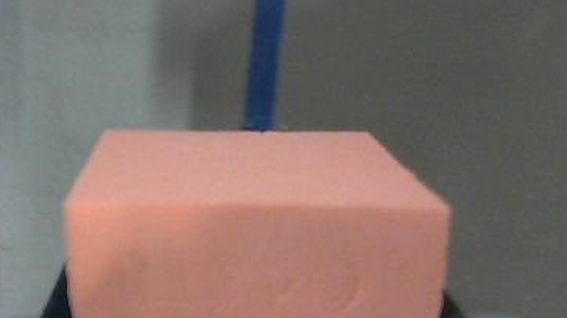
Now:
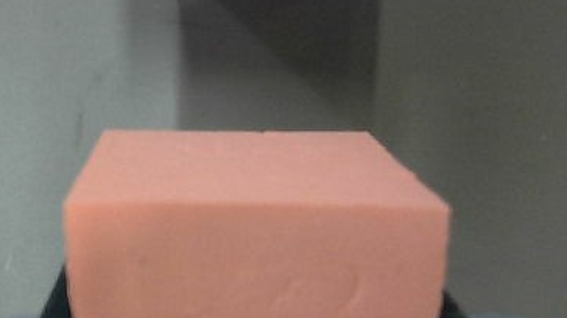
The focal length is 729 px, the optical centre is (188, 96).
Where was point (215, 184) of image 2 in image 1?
moved
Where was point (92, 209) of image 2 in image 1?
moved
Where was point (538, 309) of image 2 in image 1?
out of view
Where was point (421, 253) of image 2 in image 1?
moved
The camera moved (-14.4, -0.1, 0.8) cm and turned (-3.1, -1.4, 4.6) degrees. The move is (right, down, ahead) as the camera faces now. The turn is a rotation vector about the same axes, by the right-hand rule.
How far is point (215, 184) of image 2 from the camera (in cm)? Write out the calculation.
Match in image 1: it moved, so can't triangulate
Estimated depth ≈ 11.8 cm
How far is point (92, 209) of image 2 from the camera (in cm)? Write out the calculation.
Match in image 1: it moved, so can't triangulate
Estimated depth ≈ 11.1 cm
